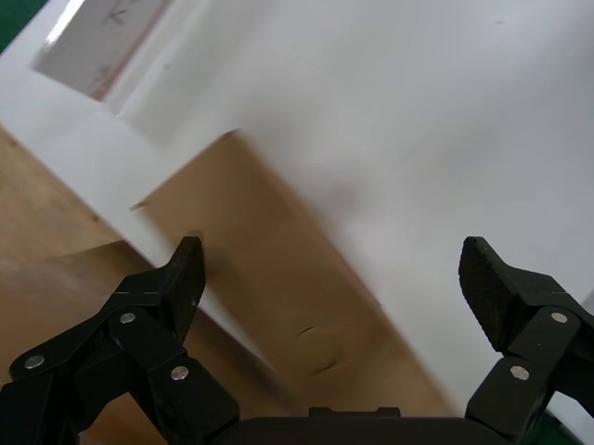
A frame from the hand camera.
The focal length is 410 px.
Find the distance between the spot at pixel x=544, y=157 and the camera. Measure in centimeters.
Roughly 41.5 cm.

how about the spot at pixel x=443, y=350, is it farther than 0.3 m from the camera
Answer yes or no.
Yes.

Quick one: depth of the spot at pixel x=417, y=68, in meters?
Roughly 0.394 m.

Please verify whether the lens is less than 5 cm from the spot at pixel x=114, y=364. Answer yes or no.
No.

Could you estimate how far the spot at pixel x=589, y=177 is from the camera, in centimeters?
Roughly 42.1 cm.

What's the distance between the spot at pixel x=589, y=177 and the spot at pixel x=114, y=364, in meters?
Roughly 0.486 m.

